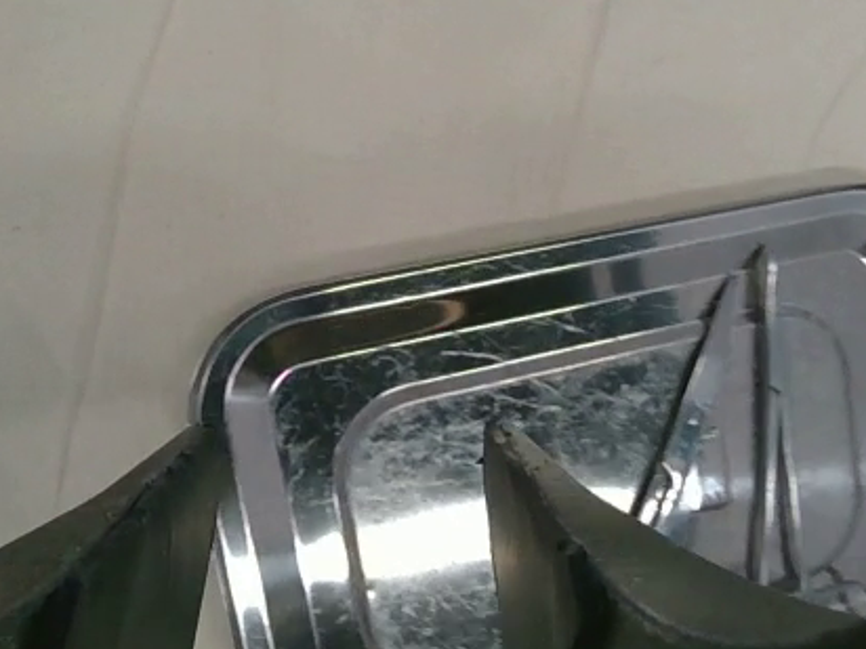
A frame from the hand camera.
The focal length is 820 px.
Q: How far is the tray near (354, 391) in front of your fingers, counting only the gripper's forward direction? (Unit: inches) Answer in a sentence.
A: The gripper's remaining advance to be level with the tray near (354, 391) is 2.2 inches.
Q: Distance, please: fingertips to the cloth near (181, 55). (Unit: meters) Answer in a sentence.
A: The separation between the fingertips and the cloth near (181, 55) measures 0.125 meters.
